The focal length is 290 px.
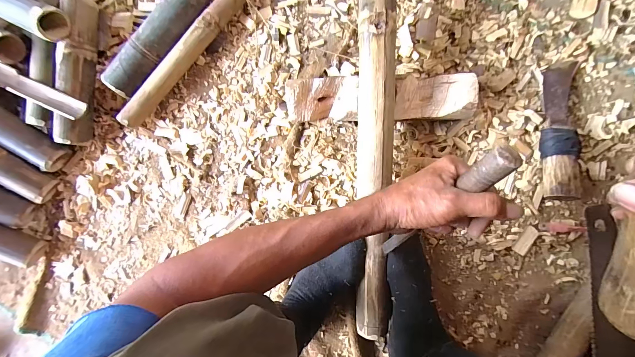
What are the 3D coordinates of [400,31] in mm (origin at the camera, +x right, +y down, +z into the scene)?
(145, -257, 497)

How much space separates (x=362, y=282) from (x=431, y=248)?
5.50 inches

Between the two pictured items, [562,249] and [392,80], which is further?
[562,249]

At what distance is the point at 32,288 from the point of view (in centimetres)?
57.4

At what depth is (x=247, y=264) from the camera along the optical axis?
10.72 inches

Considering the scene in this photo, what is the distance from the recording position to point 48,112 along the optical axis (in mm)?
511

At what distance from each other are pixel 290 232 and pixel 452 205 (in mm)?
158

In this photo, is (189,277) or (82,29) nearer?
(189,277)

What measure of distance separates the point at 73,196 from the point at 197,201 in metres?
0.252

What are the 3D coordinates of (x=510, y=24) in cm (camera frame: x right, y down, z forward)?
(32.3, -25.8, 47.6)

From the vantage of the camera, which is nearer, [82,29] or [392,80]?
[392,80]

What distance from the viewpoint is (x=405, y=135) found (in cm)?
49.6

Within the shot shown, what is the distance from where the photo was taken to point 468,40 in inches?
19.20

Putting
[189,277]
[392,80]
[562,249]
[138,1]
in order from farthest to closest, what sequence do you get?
[138,1] → [562,249] → [392,80] → [189,277]

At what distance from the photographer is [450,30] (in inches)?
19.36

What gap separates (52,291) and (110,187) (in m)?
0.241

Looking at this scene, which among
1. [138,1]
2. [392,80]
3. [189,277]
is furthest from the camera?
[138,1]

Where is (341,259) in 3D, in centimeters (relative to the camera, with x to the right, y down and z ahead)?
(3.8, 12.7, 44.9)

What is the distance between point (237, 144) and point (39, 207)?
1.362 ft

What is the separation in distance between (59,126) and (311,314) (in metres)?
0.552

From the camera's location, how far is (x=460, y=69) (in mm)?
491

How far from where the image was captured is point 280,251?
11.09 inches

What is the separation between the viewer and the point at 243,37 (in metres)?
0.538
